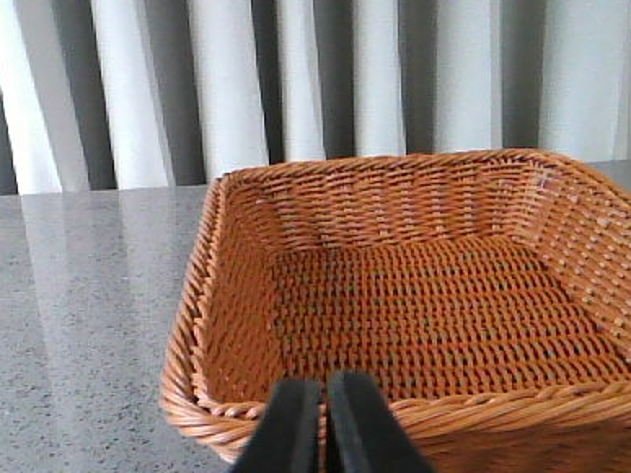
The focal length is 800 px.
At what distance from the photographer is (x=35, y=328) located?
0.477 metres

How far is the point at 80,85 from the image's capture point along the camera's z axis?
77.2 cm

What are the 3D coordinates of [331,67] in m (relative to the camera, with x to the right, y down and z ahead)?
(0.016, -0.161, 0.761)

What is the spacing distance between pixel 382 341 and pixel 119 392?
133 mm

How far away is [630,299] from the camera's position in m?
0.394

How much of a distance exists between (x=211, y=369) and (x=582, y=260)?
0.247 metres

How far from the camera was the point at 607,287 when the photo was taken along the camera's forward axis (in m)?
0.417

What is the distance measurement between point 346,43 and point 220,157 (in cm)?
16.3

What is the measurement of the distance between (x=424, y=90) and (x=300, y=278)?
33.9 centimetres

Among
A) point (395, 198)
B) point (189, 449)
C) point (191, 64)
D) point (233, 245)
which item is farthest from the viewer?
point (191, 64)

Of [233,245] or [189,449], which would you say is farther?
[233,245]

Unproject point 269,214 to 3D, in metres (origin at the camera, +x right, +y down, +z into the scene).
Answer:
(-0.031, -0.015, 0.544)

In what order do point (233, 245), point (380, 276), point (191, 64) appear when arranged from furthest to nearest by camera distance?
point (191, 64) > point (380, 276) > point (233, 245)

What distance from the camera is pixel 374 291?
1.548 ft

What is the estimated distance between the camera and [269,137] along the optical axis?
0.791 m

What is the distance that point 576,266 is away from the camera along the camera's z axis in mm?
456

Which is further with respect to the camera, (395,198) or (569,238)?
(395,198)

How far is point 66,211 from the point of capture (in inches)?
27.98

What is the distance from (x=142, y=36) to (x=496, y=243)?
0.391 m

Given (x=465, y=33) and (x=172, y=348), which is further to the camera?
(x=465, y=33)

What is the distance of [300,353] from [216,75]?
41.4cm

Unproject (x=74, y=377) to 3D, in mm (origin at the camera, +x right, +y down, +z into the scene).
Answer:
(-124, 72, 417)

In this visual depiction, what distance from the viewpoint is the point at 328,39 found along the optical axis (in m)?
0.751
